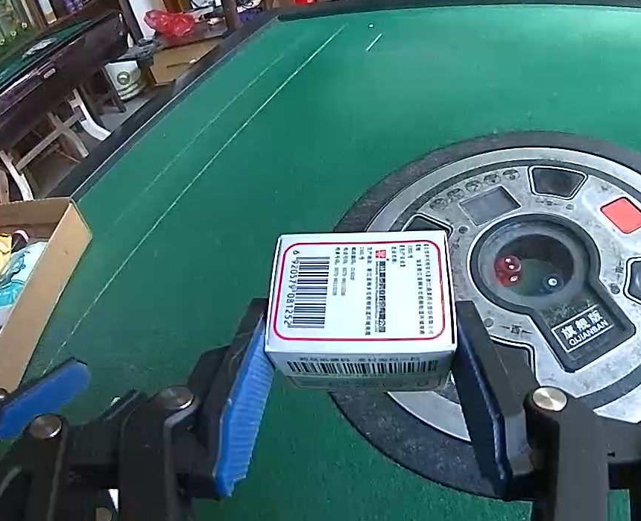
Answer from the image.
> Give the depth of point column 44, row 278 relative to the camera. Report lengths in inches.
11.5 in
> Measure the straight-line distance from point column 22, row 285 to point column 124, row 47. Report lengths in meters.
1.756 m
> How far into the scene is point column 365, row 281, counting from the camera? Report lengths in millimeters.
114 mm
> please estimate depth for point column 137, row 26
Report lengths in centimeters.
259.0 cm
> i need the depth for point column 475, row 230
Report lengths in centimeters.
24.1 cm
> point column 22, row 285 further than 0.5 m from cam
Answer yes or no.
no
